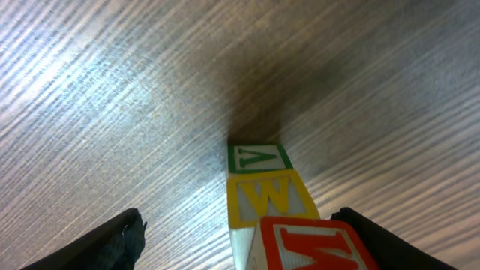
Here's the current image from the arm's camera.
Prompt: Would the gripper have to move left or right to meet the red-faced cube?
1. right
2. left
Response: 1.

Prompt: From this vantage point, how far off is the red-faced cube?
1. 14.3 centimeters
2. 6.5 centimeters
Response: 2.

